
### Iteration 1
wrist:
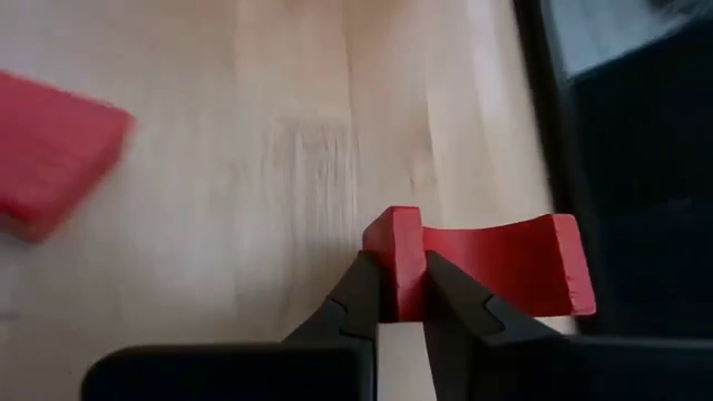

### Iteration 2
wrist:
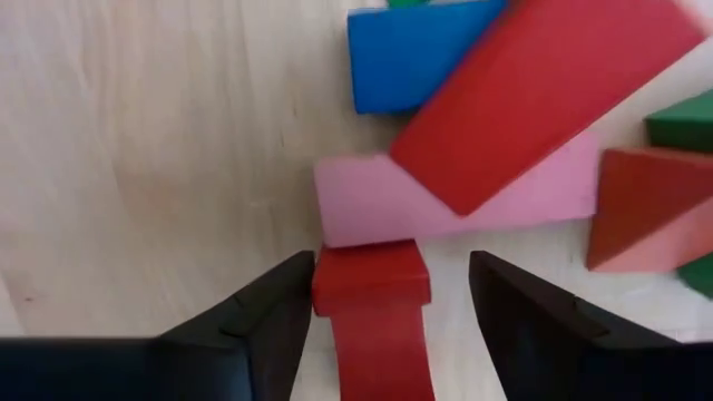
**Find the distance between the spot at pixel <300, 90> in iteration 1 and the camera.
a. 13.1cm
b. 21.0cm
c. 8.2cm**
a

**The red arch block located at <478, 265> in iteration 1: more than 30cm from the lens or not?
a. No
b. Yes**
a

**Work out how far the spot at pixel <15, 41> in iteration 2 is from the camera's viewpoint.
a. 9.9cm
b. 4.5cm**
a

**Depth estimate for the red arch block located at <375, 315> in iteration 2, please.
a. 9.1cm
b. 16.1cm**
a

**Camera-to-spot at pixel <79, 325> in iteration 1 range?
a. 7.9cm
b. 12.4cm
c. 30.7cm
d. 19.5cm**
a

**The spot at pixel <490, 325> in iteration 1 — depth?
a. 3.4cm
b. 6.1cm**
b

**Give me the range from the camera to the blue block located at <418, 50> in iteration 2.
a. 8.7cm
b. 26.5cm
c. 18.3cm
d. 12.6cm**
a

